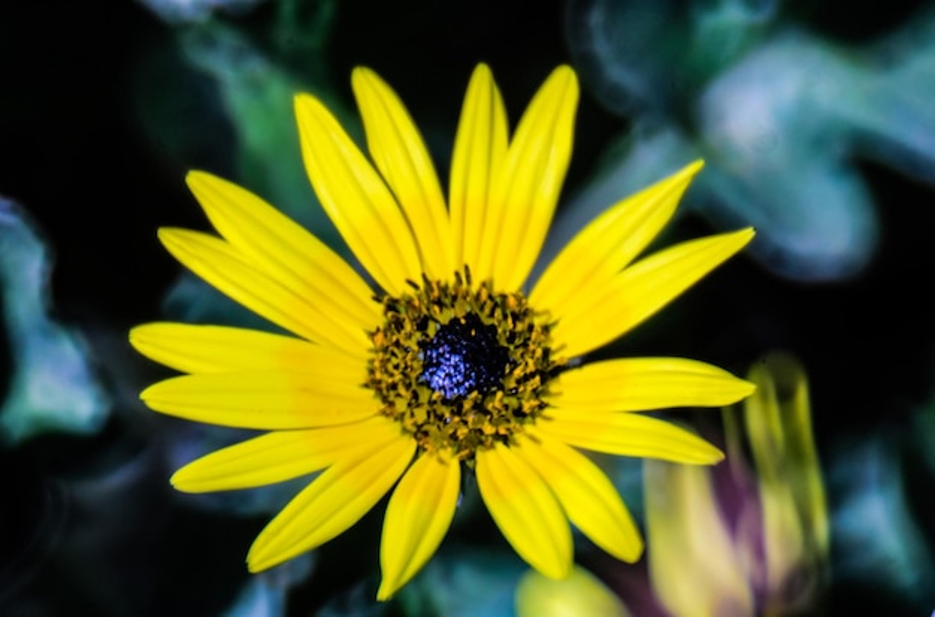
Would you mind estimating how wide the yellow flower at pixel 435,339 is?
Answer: 5.2 cm
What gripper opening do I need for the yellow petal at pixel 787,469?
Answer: 0.6 cm
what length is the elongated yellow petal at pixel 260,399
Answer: 2.0 cm
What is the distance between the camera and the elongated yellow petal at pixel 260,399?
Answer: 14.5 cm
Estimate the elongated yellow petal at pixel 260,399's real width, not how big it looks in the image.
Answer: 0.4 cm
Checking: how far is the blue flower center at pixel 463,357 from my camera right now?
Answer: 14.9 cm
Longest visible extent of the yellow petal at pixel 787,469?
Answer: 2.1 cm
